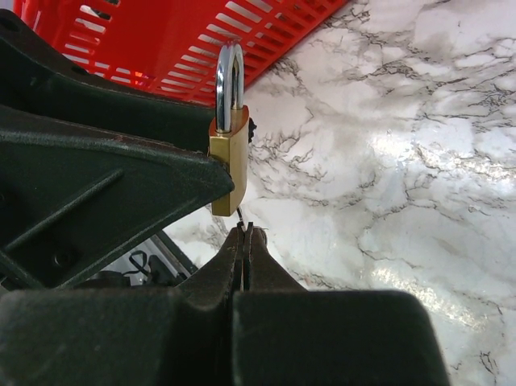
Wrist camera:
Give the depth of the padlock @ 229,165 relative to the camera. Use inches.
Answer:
Its depth is about 4.1 in.
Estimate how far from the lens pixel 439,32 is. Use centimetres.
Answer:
Looks like 25.1 cm.
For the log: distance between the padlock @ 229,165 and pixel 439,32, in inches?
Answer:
About 9.6 in apart.
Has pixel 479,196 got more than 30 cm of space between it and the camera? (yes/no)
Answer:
no
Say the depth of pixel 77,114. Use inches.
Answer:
Looks like 5.4 in.
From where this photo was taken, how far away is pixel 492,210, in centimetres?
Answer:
Roughly 21.4 cm.
